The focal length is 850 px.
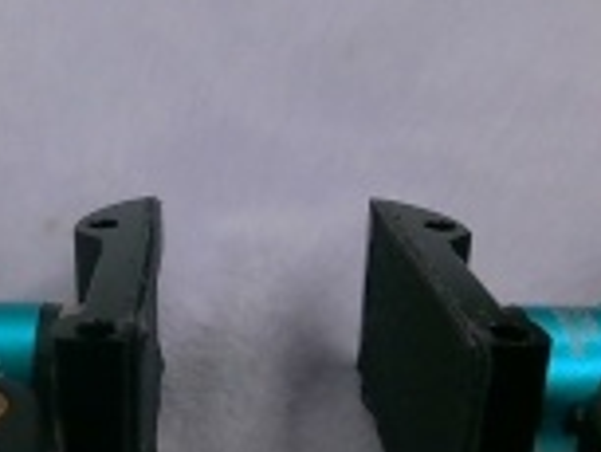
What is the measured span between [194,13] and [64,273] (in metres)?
0.082

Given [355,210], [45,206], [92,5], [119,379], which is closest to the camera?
[119,379]

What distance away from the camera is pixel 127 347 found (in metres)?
0.070

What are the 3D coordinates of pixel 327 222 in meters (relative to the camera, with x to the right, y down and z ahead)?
(0.004, -0.001, 0.140)

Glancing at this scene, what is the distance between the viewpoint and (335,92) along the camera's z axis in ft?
0.566

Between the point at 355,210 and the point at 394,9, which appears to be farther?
the point at 394,9

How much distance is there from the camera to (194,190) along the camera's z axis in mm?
136

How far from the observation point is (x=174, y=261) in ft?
0.392

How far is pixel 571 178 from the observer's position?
0.176 meters

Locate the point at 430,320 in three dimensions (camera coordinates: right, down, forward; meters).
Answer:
(0.012, 0.009, 0.084)

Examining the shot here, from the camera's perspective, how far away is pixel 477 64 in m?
0.192

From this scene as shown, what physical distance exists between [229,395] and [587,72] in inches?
5.42

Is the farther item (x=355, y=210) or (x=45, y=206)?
(x=355, y=210)

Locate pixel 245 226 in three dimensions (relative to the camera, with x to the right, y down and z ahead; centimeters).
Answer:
(-0.9, 0.0, 13.2)

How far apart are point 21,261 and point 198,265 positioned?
0.025m

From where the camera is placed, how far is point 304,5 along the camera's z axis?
0.188 m

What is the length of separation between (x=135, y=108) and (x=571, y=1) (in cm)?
12.3

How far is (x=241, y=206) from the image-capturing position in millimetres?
137

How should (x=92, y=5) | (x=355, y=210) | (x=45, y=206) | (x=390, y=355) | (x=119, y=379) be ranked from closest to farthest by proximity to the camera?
(x=119, y=379) → (x=390, y=355) → (x=45, y=206) → (x=355, y=210) → (x=92, y=5)

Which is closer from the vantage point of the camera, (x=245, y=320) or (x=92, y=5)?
(x=245, y=320)

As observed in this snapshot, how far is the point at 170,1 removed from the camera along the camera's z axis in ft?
0.574

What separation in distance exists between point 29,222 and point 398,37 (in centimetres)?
10.3
